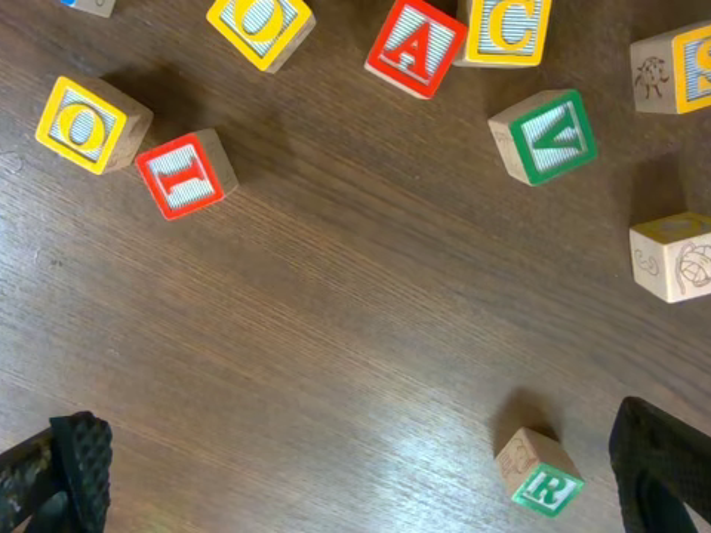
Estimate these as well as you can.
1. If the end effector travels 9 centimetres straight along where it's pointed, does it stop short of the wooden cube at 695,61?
yes
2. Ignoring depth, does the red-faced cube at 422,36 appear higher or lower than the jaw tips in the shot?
The red-faced cube at 422,36 is higher in the shot.
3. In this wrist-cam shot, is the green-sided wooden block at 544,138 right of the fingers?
yes
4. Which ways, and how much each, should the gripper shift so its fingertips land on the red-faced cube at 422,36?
Should be 3.0 centimetres right, 7.1 centimetres up and 13.6 centimetres forward.
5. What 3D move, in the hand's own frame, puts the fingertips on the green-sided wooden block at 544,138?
The hand-frame displacement from the fingertips to the green-sided wooden block at 544,138 is 8.2 centimetres right, 3.3 centimetres up and 13.1 centimetres forward.
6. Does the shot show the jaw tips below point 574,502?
No.
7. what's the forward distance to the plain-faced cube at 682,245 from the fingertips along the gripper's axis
12.5 centimetres ahead.
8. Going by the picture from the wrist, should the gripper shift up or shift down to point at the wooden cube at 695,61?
In the picture, up.
